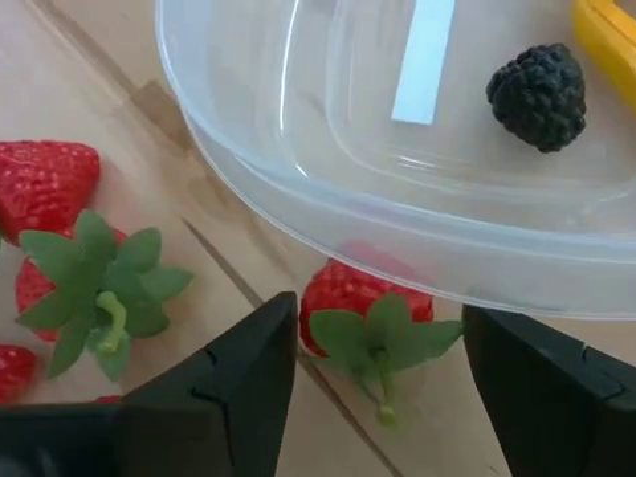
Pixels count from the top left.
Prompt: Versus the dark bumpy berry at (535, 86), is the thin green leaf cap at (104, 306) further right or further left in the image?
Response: Left

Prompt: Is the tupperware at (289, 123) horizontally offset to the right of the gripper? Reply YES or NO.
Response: NO

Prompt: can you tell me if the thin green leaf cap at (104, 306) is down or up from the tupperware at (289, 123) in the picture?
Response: Down

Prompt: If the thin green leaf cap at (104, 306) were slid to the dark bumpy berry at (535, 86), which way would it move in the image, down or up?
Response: Up

